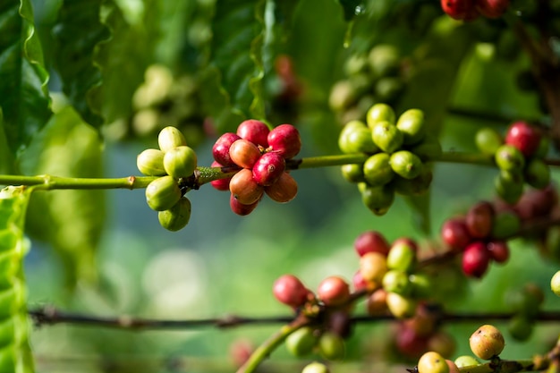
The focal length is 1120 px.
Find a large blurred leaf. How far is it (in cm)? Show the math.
Location: (68, 205)
Edge pixels: (63, 108), (73, 283)
Apparent span = √((73 − 63)² + (283 − 108)²) = 175 px
Actual span ≈ 10.3 cm
Distance from the camera = focal length × actual span / apparent span = 1120 × 10.3 / 175 = 65.9 cm
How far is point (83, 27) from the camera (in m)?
0.470
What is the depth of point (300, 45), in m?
0.616
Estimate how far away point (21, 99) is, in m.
0.446
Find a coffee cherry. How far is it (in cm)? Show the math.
Location: (487, 342)
Edge pixels: (470, 349), (503, 335)
Apparent span = √((503 − 470)² + (349 − 335)²) = 36 px
Actual span ≈ 1.2 cm
Distance from the camera = focal length × actual span / apparent span = 1120 × 1.2 / 36 = 37.3 cm
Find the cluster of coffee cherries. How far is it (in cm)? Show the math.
Location: (389, 156)
Edge pixels: (381, 215), (392, 108)
Apparent span = √((392 − 381)² + (215 − 108)²) = 108 px
Actual span ≈ 4.1 cm
Distance from the camera = focal length × actual span / apparent span = 1120 × 4.1 / 108 = 42.5 cm
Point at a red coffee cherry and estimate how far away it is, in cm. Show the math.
Location: (476, 259)
Edge pixels: (472, 276), (479, 241)
Apparent span = √((479 − 472)² + (276 − 241)²) = 36 px
Actual span ≈ 1.5 cm
Distance from the camera = focal length × actual span / apparent span = 1120 × 1.5 / 36 = 46.7 cm
